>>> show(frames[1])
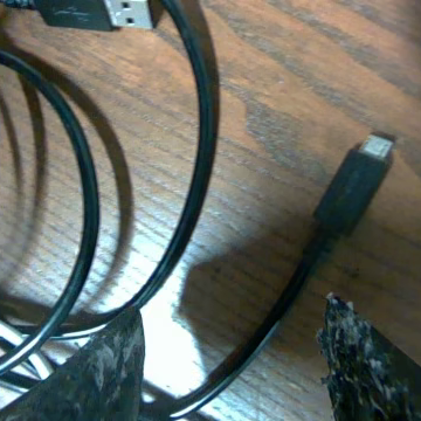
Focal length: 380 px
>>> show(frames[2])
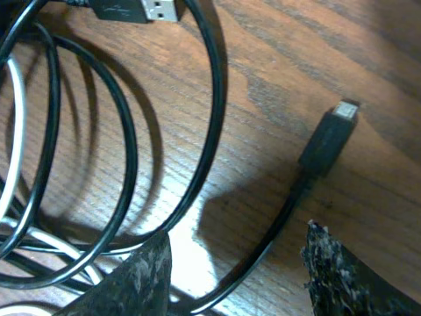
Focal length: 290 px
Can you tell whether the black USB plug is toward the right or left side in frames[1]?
right
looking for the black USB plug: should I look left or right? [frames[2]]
right
